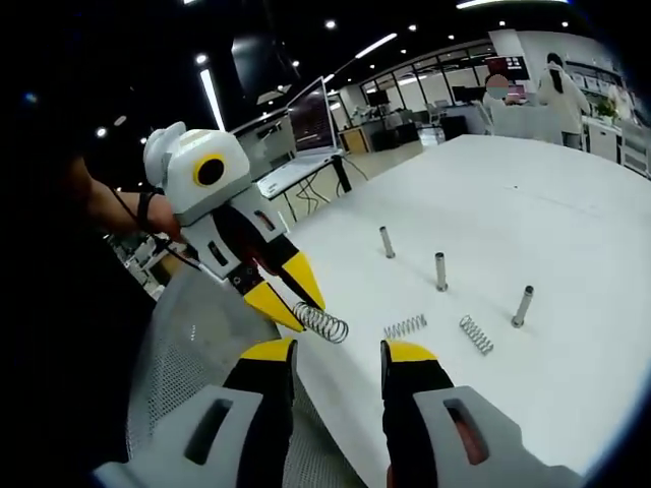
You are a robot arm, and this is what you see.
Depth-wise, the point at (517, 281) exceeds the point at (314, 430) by 4cm.
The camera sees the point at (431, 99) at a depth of 437cm.
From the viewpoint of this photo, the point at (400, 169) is 73cm away.
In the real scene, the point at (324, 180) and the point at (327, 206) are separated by 353cm, point to point.
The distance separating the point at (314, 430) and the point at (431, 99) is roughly 655cm.
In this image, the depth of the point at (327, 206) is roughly 68cm.
